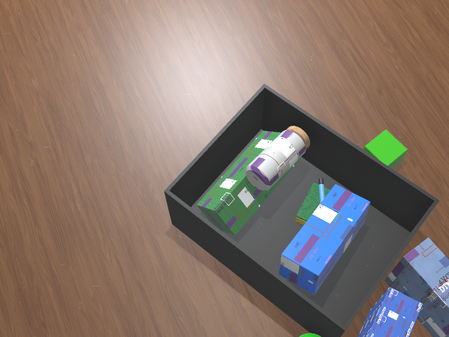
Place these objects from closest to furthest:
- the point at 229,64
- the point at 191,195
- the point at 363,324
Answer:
the point at 363,324 < the point at 191,195 < the point at 229,64

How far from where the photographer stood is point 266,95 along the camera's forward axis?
4.128 feet

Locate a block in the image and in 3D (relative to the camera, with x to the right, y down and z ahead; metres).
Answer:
[386,149], at (0.337, -0.039, 1.294)

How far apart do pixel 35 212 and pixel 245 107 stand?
1.622ft

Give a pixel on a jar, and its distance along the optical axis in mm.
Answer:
[277,158], 1187 mm

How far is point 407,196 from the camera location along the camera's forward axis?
1.180 m

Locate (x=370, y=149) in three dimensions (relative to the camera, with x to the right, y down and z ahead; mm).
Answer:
(302, -39, 1294)

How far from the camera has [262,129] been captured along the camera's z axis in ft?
4.549

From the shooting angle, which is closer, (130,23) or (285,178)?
(285,178)

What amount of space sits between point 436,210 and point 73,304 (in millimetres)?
764

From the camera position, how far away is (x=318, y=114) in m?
1.406

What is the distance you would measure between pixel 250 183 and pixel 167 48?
1.468ft

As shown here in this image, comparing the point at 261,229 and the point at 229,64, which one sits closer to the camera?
the point at 261,229

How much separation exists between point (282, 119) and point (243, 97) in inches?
6.72

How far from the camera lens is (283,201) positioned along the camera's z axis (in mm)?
1312

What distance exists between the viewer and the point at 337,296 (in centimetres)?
122.2

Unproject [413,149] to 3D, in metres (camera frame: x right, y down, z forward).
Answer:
(0.413, -0.041, 1.364)

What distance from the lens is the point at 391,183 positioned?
1.183m

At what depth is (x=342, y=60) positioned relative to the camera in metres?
1.469
